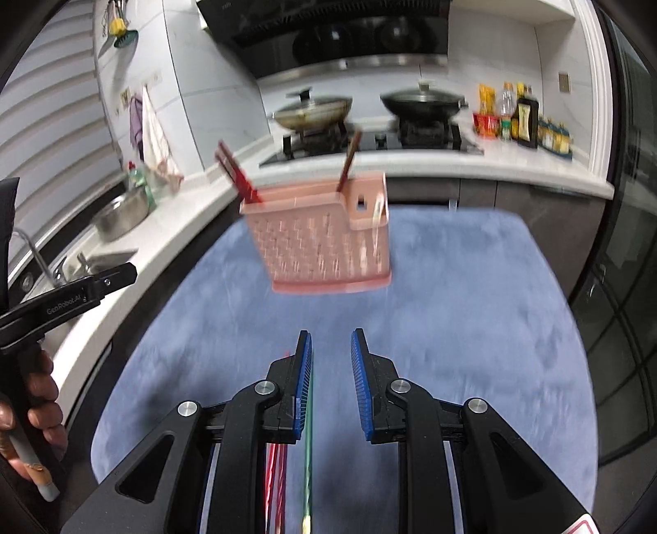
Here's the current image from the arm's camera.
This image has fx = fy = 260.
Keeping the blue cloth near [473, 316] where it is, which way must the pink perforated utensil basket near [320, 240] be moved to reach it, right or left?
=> right
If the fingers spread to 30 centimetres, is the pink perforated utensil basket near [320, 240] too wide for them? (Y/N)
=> N
